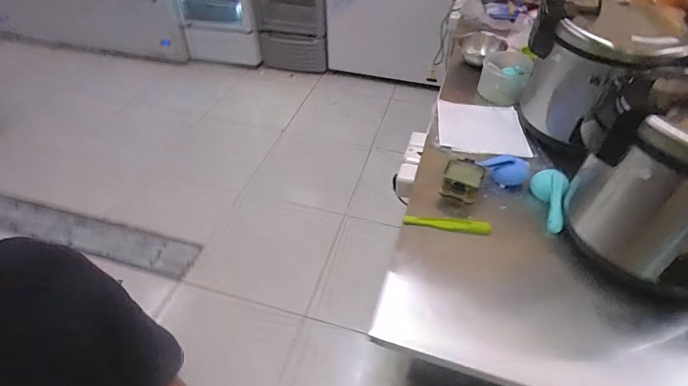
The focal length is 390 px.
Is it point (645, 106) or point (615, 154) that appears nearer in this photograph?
point (645, 106)

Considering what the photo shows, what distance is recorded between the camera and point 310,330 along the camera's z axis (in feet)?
5.595

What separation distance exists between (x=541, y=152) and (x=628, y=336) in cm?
61.1

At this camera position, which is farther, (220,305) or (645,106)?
(220,305)

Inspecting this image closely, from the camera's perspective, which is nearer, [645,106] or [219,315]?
[645,106]

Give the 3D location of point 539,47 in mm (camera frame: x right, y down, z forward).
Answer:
(625, -466, 1248)

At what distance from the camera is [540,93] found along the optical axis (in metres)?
1.342

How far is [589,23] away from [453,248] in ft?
2.582

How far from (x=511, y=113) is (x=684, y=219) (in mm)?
695

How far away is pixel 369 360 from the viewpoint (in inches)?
62.10

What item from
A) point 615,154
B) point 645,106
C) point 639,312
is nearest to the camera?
point 645,106

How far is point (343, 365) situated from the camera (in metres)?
1.597

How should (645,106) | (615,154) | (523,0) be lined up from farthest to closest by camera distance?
(523,0) > (615,154) > (645,106)

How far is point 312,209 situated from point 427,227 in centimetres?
144.4

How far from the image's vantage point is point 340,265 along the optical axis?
6.683 ft

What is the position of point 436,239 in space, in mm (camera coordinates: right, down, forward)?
(243, 123, 1028)

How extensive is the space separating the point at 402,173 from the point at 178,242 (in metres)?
1.499

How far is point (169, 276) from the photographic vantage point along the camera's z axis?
2041 mm

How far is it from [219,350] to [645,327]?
155.6cm

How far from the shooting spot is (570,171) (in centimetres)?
117.5

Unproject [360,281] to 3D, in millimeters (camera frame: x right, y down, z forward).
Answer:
(78, 422, 1866)

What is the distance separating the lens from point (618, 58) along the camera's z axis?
42.32 inches

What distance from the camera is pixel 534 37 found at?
1229 mm
